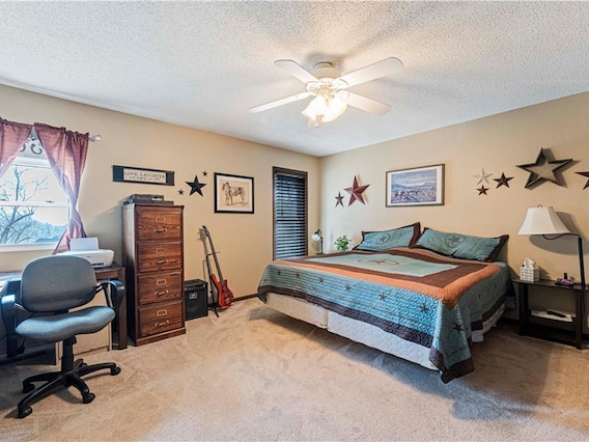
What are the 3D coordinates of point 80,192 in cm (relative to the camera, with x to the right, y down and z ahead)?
(-216, -29, 290)

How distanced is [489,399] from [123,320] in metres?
2.91

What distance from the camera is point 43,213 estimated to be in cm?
275

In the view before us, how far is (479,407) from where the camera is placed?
1.84 m

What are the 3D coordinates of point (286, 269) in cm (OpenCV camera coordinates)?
(-9, 53, 325)

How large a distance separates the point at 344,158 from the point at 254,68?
3033mm

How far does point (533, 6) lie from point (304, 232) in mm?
4044

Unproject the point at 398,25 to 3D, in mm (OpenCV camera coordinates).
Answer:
(641, -1207, 1832)

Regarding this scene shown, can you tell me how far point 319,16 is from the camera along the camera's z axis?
1.72 meters

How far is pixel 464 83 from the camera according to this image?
2663 mm

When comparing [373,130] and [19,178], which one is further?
[373,130]

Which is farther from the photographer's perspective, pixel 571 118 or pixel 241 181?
pixel 241 181

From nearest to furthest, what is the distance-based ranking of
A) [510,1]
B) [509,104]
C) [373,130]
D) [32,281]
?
[510,1] < [32,281] < [509,104] < [373,130]

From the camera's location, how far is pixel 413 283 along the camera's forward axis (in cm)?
229

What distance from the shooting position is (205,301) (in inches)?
139

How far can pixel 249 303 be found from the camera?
4112 millimetres

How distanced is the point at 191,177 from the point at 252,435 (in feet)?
9.79

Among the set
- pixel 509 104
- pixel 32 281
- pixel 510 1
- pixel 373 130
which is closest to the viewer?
pixel 510 1

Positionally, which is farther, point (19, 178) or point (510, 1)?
point (19, 178)

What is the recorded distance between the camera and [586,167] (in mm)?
2932

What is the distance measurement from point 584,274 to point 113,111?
504cm

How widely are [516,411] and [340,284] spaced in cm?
139

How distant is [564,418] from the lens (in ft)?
5.70
